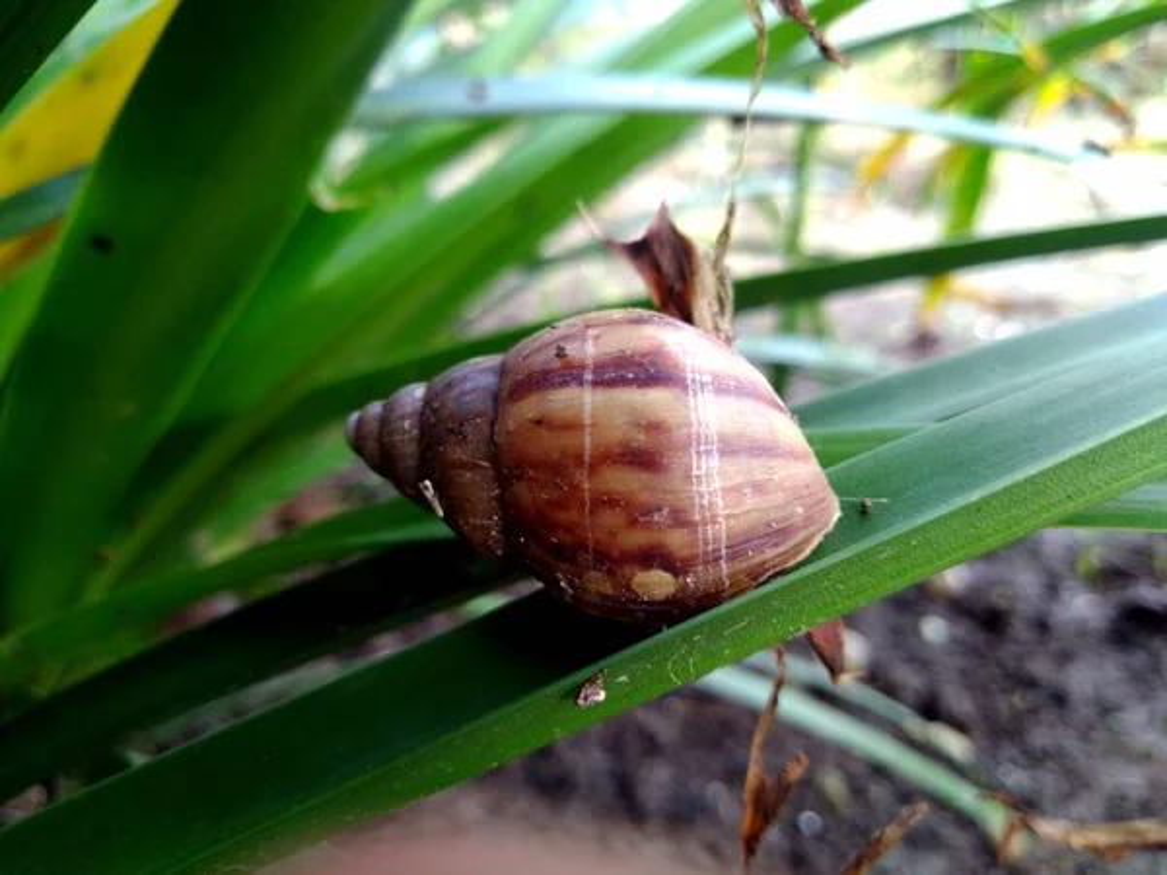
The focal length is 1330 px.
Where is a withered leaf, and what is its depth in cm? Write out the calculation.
Position in the image: (681, 277)
Opposite edges: (642, 236), (732, 339)
Size in pixels = sqrt((732 - 642)^2 + (339 - 236)^2) = 137 px
Actual size: about 1.9 cm
Depth = focal length * actual size / size in pixels = 1330 * 1.9 / 137 = 18.4 cm
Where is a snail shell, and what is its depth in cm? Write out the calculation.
Position in the image: (611, 465)
Opposite edges: (351, 419), (837, 504)
Size in pixels = sqrt((837 - 351)^2 + (504 - 419)^2) = 493 px
Actual size: about 5.6 cm
Depth = focal length * actual size / size in pixels = 1330 * 5.6 / 493 = 15.1 cm
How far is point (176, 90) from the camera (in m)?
0.162
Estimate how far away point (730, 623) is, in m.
0.139
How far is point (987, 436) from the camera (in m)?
0.148
